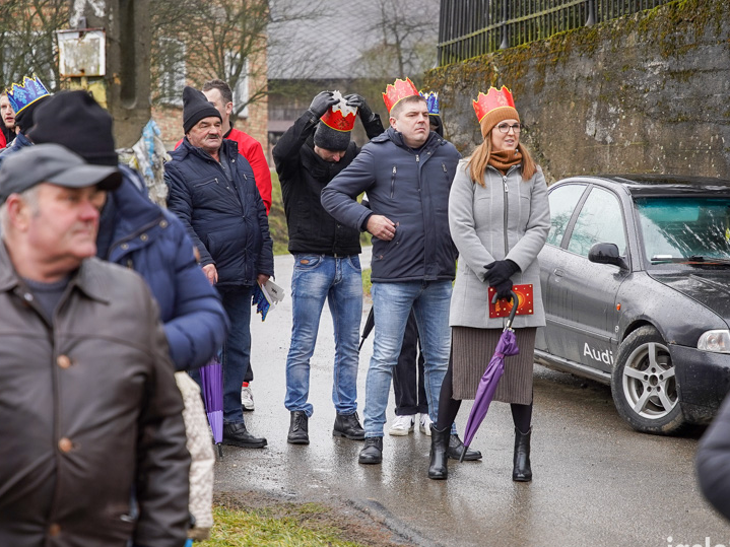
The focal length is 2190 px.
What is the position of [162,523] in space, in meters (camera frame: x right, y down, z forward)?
(-0.48, 0.60, 5.23)

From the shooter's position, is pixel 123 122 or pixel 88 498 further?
pixel 123 122

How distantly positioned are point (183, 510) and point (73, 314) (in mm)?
654

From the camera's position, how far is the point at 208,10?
178ft

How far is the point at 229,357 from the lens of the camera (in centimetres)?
1437

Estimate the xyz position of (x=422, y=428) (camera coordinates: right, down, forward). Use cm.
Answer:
(41, 110, 1548)

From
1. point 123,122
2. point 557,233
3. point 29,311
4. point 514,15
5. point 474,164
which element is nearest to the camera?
point 29,311

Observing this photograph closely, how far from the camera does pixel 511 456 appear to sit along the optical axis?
13.9m

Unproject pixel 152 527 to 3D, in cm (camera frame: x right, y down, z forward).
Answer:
(-50, 60, 521)

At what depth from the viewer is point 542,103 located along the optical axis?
29594mm

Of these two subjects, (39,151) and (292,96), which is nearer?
(39,151)

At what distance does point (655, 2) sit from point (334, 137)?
475 inches

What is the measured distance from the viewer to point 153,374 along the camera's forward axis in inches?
203

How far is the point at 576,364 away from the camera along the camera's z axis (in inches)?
666

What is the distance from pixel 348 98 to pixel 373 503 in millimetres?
3481

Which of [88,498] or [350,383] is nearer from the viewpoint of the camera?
[88,498]

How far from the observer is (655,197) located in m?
16.4

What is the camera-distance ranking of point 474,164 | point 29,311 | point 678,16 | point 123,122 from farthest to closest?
point 678,16 > point 474,164 > point 123,122 > point 29,311

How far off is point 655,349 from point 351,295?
6.80 feet

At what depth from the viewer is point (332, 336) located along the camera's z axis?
78.2 ft

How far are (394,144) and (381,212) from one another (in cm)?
43

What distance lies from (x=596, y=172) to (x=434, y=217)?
1432cm

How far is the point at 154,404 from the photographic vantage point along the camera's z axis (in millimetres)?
5223
